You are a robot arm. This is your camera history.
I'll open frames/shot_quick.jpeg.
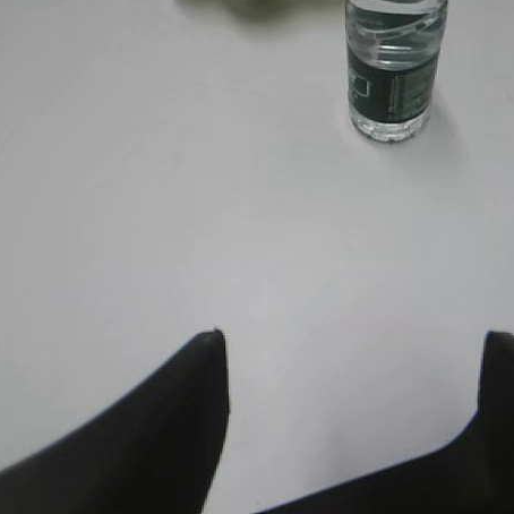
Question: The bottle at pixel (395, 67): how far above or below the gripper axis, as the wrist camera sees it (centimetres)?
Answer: 3.9 cm up.

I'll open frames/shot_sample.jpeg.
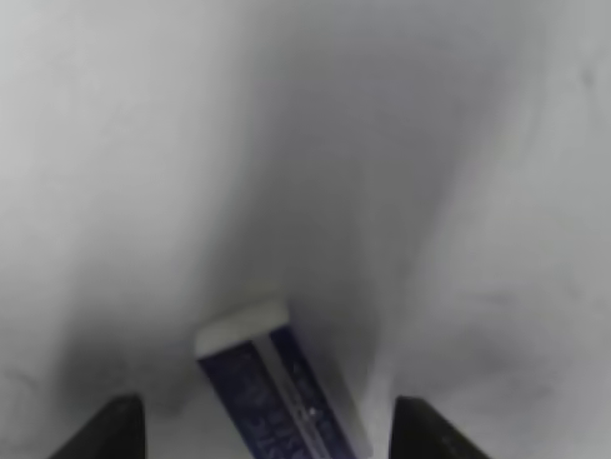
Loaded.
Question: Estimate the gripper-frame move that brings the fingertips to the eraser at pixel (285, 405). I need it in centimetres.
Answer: 0.4 cm right / 0.5 cm up / 0.4 cm forward.

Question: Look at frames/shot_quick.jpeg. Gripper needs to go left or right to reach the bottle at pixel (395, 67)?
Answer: Right.

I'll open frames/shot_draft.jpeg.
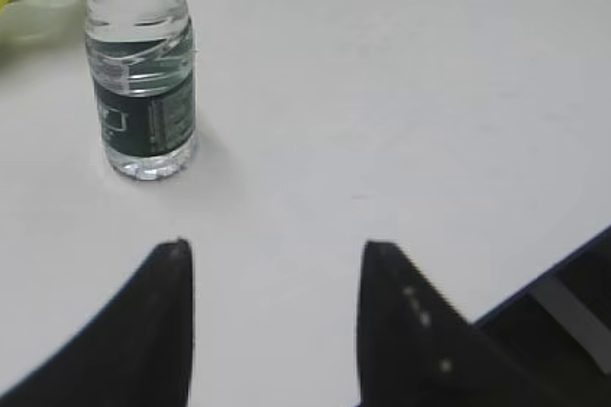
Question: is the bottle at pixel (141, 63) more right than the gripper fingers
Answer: No.

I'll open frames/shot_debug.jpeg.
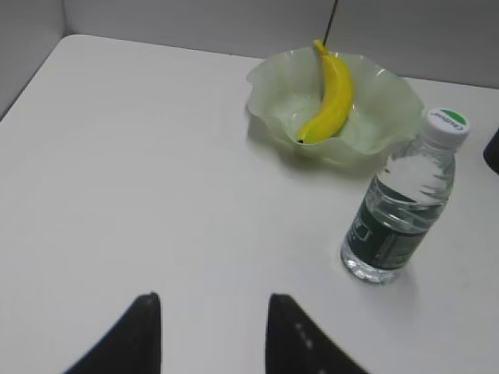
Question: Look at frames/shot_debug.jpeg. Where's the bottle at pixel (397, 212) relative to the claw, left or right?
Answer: Right.

